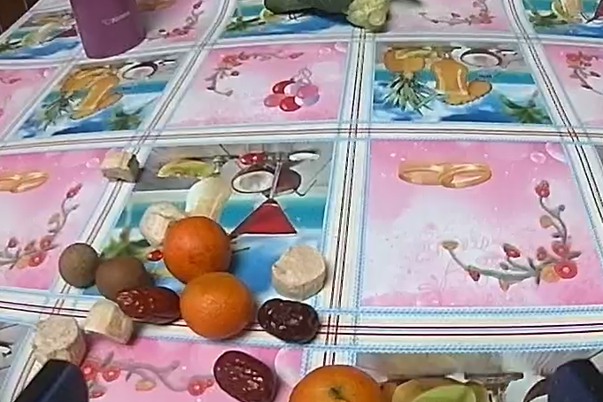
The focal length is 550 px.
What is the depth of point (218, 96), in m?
0.406
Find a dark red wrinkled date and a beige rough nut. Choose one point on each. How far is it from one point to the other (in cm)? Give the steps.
Dark red wrinkled date: pixel (242, 377), depth ~ 20.8 cm
Beige rough nut: pixel (301, 273), depth ~ 25.0 cm
Offset in the image plane ~ 4.4 cm
Depth offset = 25.0 - 20.8 = 4.2 cm
Distance = sqrt(offset in the image plane**2 + depth offset**2) = sqrt(4.4**2 + 4.2**2) = 6.1 cm
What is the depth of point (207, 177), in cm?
32.8
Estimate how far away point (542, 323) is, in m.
0.229
